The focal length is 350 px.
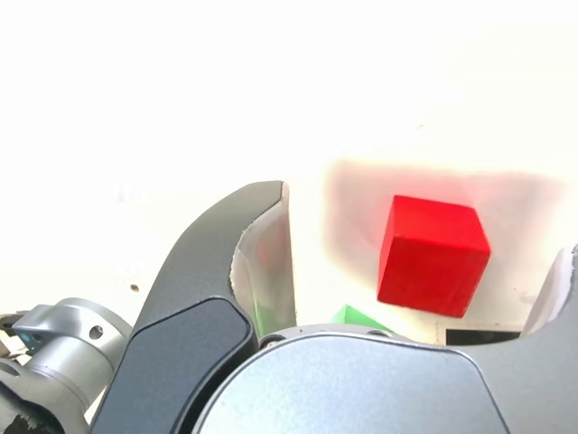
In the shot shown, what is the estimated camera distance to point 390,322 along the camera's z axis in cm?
23.0

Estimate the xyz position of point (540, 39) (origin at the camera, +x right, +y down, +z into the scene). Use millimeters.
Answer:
(100, -70, 137)

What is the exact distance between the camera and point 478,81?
5.89 inches

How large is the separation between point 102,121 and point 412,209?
186 millimetres

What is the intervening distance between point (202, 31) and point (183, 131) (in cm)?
5.5

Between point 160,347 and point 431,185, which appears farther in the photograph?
point 431,185

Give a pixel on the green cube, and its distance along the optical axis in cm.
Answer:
(360,317), 22.8 cm

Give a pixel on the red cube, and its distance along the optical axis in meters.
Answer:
[433,255], 0.152 meters

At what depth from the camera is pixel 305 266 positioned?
0.741 feet

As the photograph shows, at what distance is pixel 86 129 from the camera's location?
21.9 cm

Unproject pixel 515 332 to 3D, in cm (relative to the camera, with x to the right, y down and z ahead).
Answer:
(13.5, 6.8, 20.6)

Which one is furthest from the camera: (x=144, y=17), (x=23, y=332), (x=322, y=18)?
(x=23, y=332)

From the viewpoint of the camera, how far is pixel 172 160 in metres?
0.213

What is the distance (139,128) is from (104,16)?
0.059m

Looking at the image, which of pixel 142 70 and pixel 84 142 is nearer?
pixel 142 70

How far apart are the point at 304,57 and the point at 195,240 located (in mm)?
115

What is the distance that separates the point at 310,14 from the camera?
155 mm

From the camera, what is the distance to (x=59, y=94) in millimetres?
212

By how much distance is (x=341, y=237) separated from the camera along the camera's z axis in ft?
0.680
